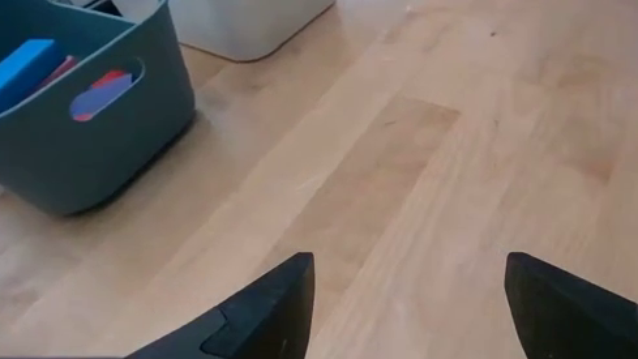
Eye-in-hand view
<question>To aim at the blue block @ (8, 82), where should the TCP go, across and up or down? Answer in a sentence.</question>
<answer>Shift it 24 centimeters to the left and 4 centimeters up.</answer>
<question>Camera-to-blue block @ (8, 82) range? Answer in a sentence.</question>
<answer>It's 26 centimeters away.</answer>
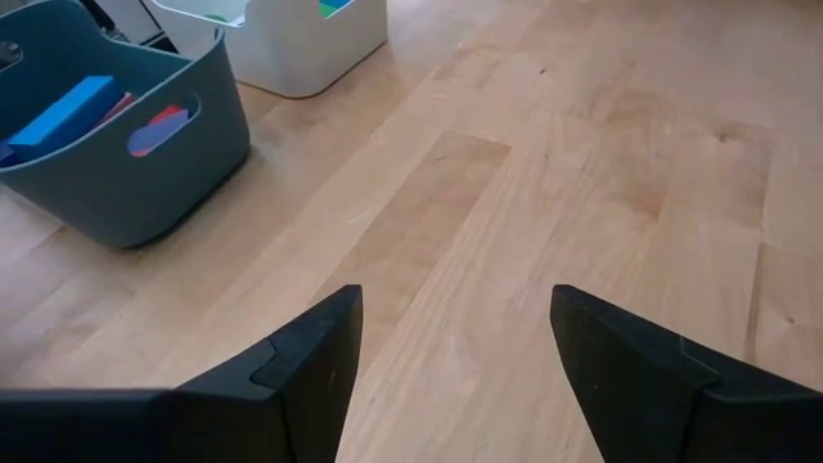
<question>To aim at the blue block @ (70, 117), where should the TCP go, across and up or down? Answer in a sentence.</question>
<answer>Shift it 23 centimeters to the left and 4 centimeters up.</answer>
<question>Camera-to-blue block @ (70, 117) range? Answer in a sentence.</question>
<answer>It's 27 centimeters away.</answer>
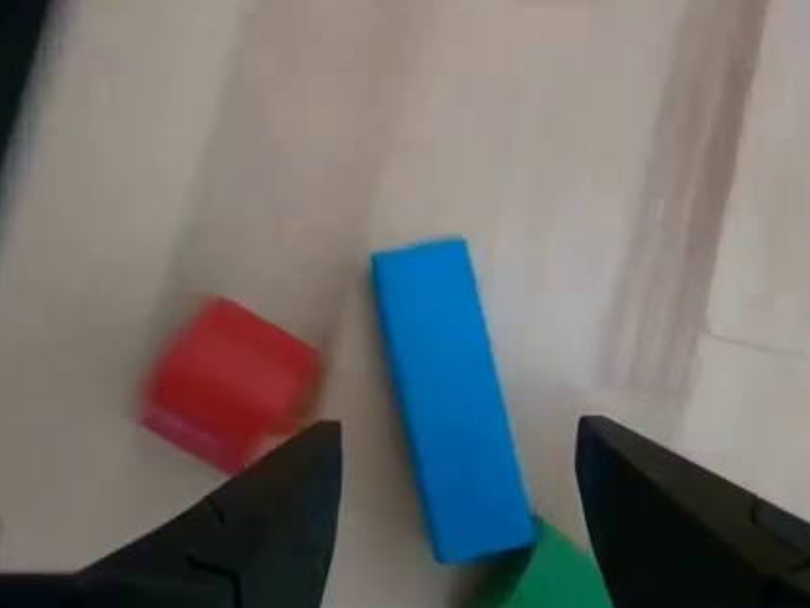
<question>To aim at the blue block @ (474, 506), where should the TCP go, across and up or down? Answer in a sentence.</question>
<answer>Shift it 1 centimeter to the right and 3 centimeters down.</answer>
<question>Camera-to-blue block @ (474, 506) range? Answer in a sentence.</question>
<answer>It's 14 centimeters away.</answer>
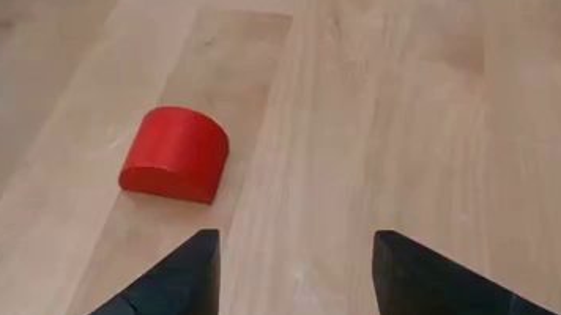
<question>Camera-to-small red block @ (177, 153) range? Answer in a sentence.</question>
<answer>It's 19 centimeters away.</answer>
